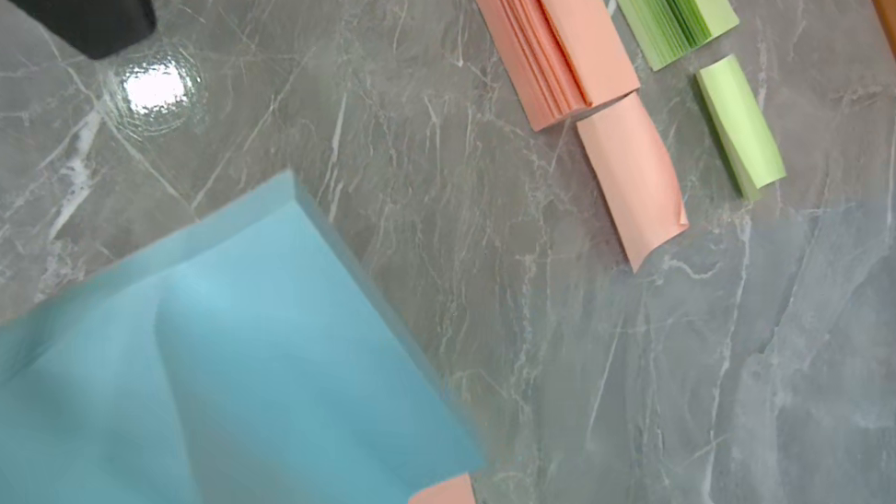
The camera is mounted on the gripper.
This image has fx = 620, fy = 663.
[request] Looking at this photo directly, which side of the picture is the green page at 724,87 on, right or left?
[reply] Right
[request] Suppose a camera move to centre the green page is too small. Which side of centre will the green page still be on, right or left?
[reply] Right
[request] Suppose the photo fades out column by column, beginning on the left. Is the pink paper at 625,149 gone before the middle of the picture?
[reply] No
